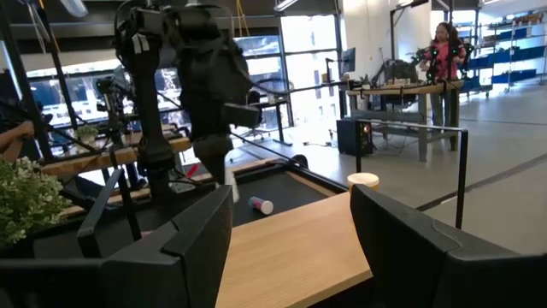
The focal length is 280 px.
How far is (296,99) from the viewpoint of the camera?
12.911 feet

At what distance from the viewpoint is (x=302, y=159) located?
99.3 cm

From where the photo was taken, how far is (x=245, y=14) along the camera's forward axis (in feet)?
12.135

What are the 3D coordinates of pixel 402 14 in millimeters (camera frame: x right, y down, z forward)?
(1601, -1672, 3349)

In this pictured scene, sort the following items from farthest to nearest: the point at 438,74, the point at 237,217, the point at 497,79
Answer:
the point at 497,79 → the point at 438,74 → the point at 237,217

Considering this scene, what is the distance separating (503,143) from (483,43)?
1795mm

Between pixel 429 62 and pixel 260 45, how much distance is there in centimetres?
210.9

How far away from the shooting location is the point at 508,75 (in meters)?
4.095

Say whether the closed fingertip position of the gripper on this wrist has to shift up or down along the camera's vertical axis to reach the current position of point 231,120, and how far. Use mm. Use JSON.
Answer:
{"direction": "up", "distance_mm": 64}

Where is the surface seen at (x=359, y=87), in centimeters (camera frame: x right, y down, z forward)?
(101.6, -74.9, 320.5)

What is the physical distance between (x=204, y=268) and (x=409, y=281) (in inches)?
2.09

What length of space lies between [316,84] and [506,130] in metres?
2.474

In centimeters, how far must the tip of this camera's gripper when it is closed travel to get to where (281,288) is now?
26.1

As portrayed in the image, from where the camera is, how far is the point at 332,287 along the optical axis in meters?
0.320

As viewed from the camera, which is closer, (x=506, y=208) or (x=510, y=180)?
(x=506, y=208)

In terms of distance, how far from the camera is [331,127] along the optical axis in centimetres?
397.3

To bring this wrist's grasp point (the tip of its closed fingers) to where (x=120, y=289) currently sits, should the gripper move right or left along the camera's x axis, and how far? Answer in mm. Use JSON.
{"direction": "left", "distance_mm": 32}

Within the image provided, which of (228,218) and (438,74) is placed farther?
(438,74)

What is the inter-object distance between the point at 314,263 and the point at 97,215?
0.848ft

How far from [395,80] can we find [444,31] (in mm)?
606

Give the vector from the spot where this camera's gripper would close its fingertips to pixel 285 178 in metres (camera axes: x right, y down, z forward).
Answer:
(0.032, 0.063, 0.777)

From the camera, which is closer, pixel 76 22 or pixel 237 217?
pixel 237 217

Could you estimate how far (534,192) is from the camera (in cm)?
205.2

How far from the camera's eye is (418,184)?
2354 mm

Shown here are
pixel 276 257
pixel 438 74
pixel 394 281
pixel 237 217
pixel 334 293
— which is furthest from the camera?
pixel 438 74

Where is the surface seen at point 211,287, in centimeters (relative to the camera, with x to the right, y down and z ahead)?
(-1.7, 3.9, 8.0)

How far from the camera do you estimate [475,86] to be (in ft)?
13.515
